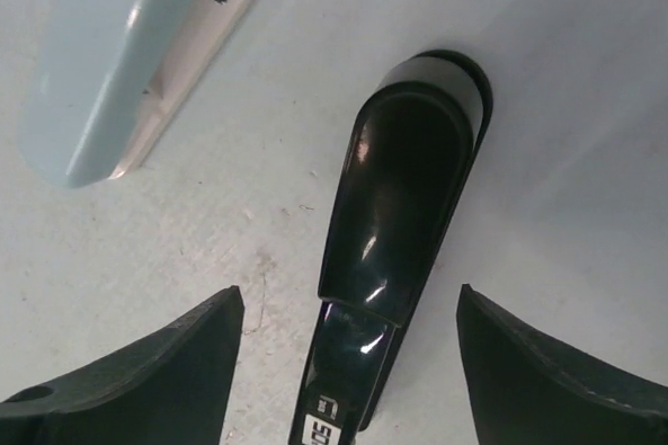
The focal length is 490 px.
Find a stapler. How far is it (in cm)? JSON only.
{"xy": [141, 24], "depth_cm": 13.5}
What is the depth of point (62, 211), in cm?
21.6
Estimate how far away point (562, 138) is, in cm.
16.4
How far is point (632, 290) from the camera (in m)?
0.173
